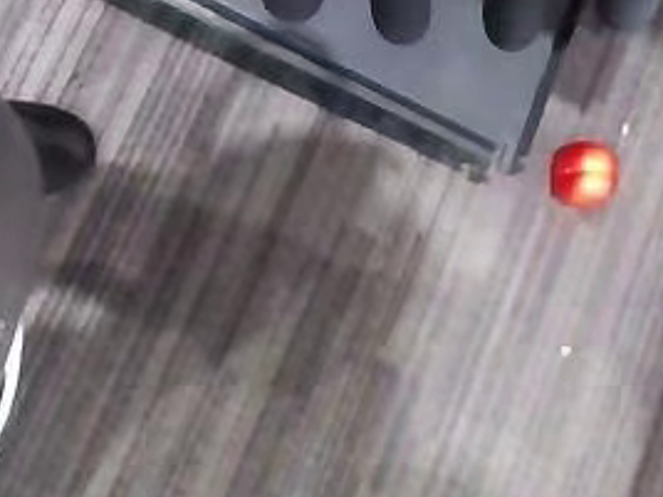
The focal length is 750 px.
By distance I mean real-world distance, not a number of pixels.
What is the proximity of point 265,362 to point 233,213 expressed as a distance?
0.400ft

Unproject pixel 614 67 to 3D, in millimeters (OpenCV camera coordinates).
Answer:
(268, -171, 678)

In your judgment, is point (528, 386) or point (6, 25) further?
point (528, 386)

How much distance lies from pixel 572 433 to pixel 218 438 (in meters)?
0.311

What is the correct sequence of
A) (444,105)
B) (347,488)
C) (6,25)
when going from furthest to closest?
1. (347,488)
2. (6,25)
3. (444,105)

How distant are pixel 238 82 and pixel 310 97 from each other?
0.186 ft

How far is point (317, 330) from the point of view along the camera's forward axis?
64.4cm

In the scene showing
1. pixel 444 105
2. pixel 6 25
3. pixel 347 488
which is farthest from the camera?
pixel 347 488

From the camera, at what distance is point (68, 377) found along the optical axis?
0.617 meters

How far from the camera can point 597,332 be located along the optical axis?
0.683m

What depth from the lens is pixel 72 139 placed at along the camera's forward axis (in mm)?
590

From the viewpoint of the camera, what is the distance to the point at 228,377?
0.635 meters

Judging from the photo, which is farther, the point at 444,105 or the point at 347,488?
the point at 347,488

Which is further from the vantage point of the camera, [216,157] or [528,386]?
[528,386]

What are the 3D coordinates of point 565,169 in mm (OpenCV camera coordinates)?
(205, -69, 639)

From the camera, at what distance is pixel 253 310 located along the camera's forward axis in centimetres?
63.6

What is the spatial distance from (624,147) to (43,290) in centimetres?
50.3

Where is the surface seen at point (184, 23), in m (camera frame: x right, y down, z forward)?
(-0.110, -0.175, 0.618)

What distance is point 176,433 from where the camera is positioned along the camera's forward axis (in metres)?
0.631

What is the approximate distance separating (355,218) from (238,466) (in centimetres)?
21.6

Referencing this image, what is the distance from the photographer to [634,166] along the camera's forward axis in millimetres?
685

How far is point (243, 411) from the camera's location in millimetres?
638

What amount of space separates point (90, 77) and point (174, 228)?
127 millimetres
